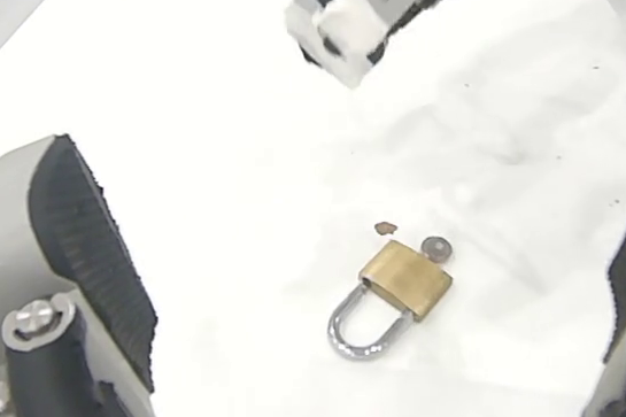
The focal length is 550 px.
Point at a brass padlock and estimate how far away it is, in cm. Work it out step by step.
Position in the image: (412, 280)
Opposite edges: (363, 269), (418, 321)
Apparent size = sqrt((418 - 363)**2 + (321 - 269)**2) = 76 px
Physical size ~ 4.2 cm
Distance = focal length * physical size / apparent size = 550 * 4.2 / 76 = 30.4 cm
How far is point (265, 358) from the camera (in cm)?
28.5
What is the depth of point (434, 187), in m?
0.381
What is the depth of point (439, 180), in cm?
38.6
